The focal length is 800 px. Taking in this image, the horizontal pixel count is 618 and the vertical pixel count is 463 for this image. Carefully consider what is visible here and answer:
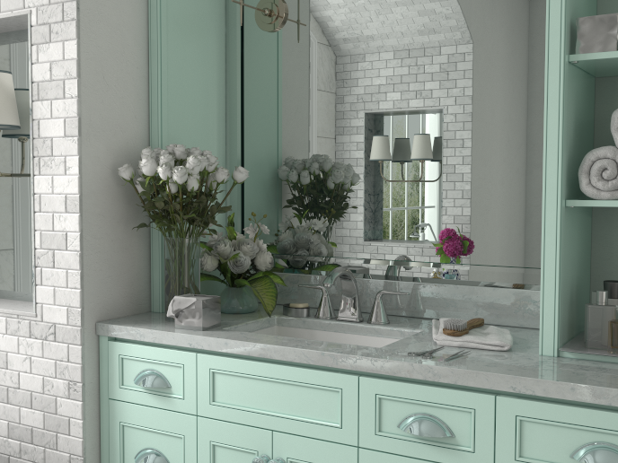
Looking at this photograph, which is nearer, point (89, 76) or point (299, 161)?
point (89, 76)

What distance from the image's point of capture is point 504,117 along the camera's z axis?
2793mm

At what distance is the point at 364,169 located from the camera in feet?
10.1

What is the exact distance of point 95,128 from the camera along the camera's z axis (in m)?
2.82

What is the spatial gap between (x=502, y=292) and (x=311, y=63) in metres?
1.17

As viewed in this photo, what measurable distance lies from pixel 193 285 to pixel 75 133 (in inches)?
26.7

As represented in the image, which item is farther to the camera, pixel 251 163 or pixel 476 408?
pixel 251 163

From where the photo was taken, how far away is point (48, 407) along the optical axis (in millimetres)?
2888

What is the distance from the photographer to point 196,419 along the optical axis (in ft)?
8.65

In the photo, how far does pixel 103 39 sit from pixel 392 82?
1.07 meters

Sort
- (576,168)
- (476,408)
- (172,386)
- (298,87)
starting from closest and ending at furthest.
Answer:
(476,408) < (576,168) < (172,386) < (298,87)

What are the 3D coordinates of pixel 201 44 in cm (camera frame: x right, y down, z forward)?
(-44, -76, 323)

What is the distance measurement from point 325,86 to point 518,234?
95cm

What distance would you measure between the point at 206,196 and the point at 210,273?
55 centimetres

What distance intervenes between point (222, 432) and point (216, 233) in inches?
28.2

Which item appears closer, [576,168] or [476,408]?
[476,408]

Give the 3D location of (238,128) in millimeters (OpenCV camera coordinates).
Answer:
(-298, -434, 3352)

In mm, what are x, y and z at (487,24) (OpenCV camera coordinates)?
(624, -726, 2808)

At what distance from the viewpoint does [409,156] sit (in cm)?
298

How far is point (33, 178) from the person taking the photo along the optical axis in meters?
2.87

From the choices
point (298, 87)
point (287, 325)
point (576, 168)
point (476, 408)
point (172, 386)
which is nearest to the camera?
point (476, 408)

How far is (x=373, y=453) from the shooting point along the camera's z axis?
2.31 m

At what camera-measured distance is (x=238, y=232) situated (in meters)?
3.09
